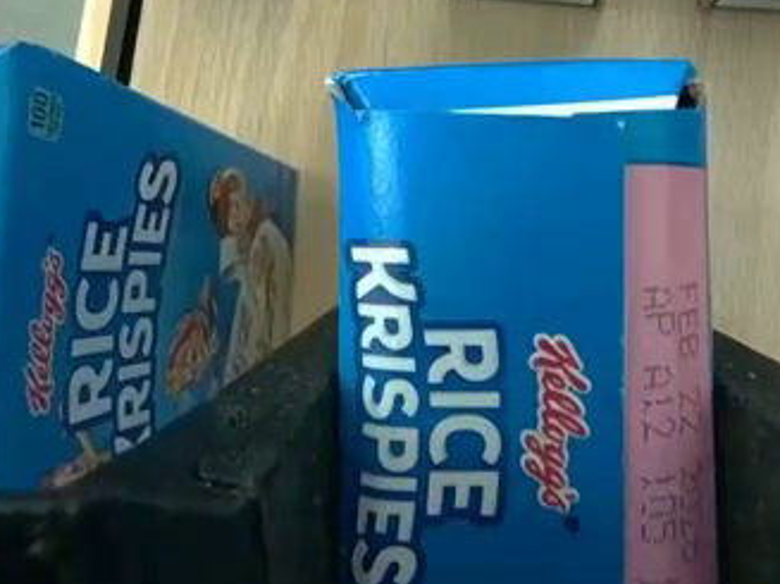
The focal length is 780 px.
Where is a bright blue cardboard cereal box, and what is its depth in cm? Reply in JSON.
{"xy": [525, 368], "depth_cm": 7.2}
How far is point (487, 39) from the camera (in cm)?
21.1
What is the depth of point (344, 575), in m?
0.076
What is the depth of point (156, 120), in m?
0.131
